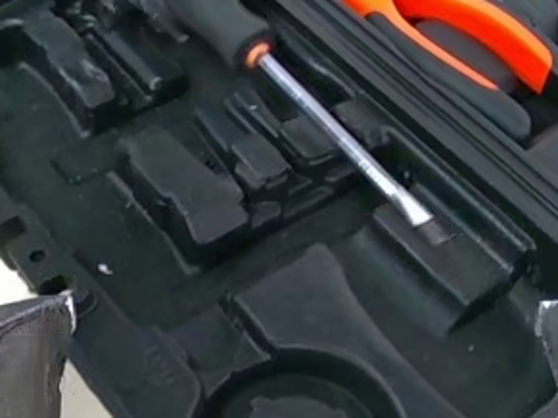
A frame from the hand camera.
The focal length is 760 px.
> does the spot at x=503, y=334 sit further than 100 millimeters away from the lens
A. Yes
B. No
A
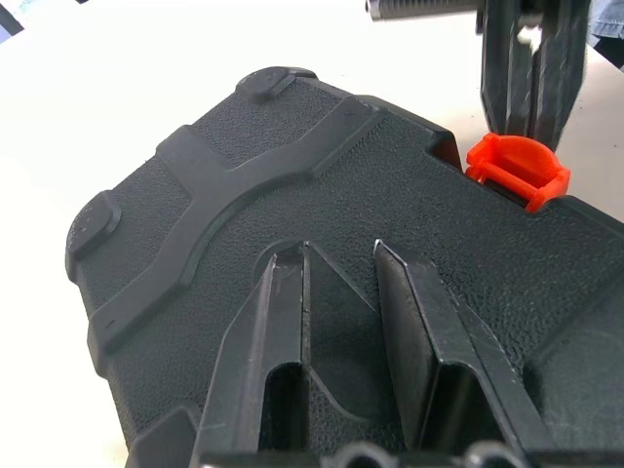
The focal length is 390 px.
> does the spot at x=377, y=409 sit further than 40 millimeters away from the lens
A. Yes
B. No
A
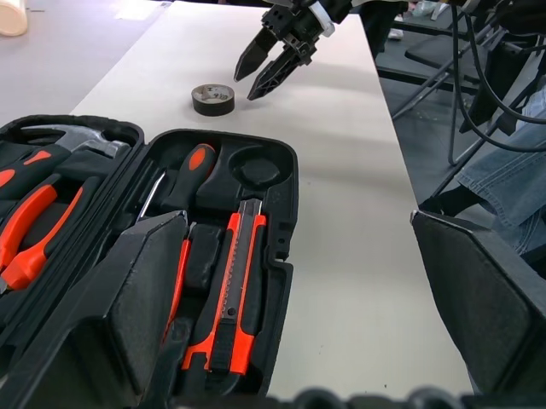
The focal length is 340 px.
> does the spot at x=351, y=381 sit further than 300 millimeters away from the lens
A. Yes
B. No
B
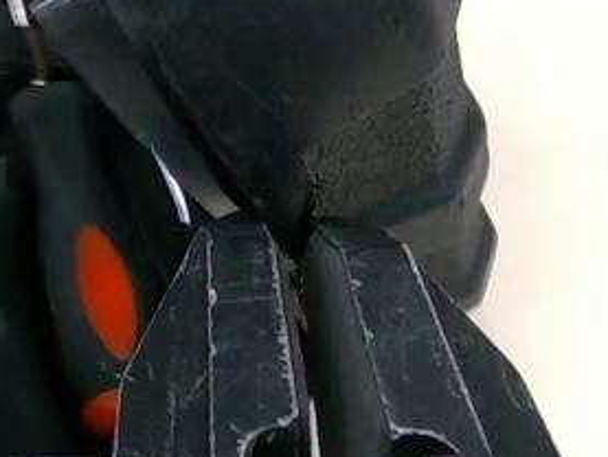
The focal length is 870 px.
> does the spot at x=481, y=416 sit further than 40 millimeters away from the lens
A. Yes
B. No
A
